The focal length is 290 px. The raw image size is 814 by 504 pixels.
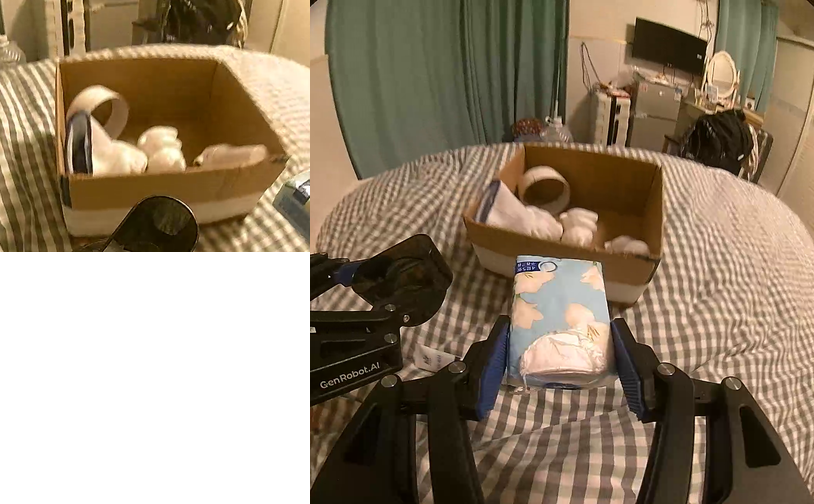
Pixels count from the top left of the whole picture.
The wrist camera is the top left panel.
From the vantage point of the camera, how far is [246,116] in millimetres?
350

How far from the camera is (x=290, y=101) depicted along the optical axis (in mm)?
619

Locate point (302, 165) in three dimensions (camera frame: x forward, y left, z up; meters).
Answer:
(0.443, -0.255, -0.053)

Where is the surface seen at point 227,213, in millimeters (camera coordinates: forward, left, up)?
(306, -84, -95)

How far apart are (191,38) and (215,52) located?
802 millimetres

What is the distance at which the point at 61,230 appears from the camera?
28.2 cm

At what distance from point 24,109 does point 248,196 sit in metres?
0.350

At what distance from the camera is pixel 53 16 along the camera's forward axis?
1.657m

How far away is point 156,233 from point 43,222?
0.210 m

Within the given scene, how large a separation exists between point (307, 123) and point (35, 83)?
55.4 cm

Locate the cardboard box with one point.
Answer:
(160, 189)

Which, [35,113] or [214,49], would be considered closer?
[35,113]

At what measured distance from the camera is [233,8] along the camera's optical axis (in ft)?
4.749

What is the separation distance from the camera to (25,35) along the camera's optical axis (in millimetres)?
1918

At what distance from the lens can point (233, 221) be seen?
1.083 feet

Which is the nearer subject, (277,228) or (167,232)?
(167,232)

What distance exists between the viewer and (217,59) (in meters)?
0.403

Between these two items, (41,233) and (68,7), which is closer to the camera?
(41,233)
